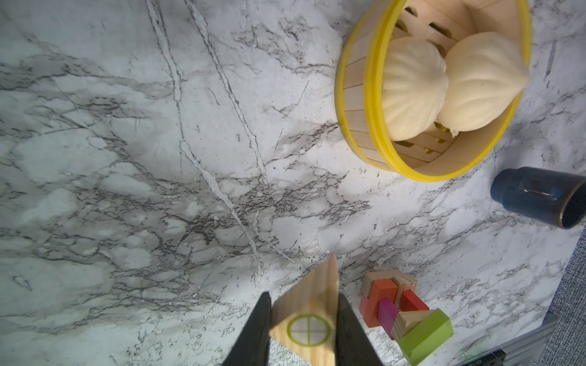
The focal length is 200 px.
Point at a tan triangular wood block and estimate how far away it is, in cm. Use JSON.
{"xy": [312, 297], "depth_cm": 8.0}
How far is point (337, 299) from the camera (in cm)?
8.1
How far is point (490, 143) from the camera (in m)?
0.198
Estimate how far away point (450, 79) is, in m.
0.175
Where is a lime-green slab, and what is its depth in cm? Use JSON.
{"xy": [426, 332], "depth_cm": 22.1}
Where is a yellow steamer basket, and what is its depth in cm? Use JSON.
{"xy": [370, 95], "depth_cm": 15.4}
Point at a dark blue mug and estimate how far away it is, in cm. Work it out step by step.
Pixel: (536, 196)
Opposite edges: (535, 218), (544, 169)
Size in the image = sqrt((544 - 535)^2 + (218 - 169)^2) = 50 px
Real size: about 6.2 cm
Distance from the camera = focal length * real size / size in the image = 200 * 6.2 / 50 = 24.8 cm
